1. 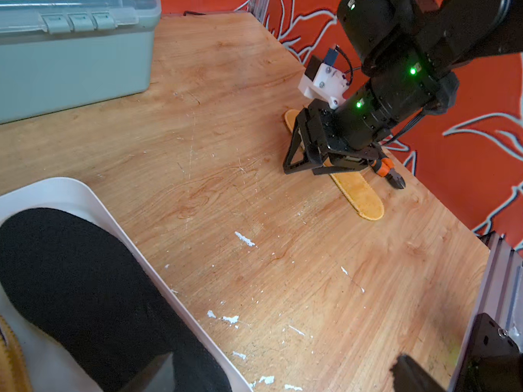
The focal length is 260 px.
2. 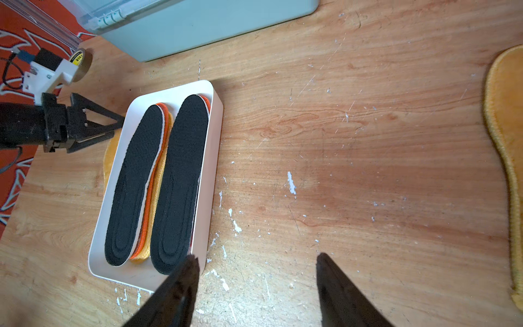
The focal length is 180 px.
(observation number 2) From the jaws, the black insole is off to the left as seen in the photo.
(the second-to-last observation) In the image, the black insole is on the left.
